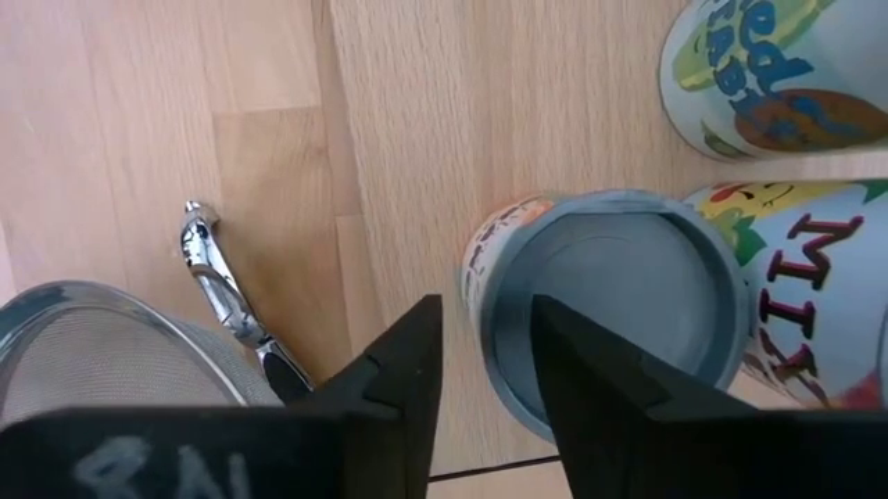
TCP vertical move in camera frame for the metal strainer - down
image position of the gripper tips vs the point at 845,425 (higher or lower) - higher
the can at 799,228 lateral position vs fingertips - 7 cm right
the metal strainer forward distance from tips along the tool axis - 3 cm
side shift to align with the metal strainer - 13 cm left
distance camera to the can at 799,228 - 10 cm
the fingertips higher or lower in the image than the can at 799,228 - lower
